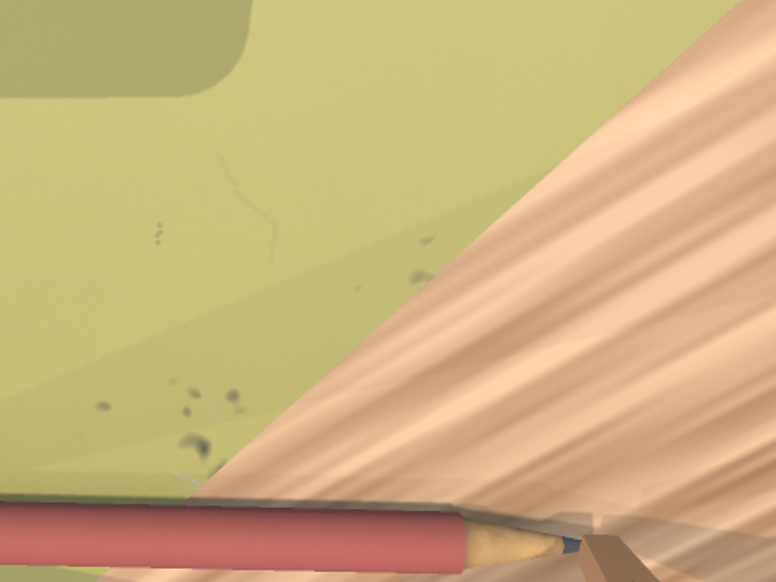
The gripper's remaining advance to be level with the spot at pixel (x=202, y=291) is 0.6 cm.
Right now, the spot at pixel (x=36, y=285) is 3.8 cm from the gripper tips.
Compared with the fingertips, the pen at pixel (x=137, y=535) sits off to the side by 0.4 cm to the left.
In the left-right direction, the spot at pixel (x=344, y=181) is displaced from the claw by 2.1 cm to the right.
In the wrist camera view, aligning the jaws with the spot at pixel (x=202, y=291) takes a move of 0.5 cm to the right and 3.4 cm up.
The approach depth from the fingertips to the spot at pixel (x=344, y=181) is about 0.6 cm.
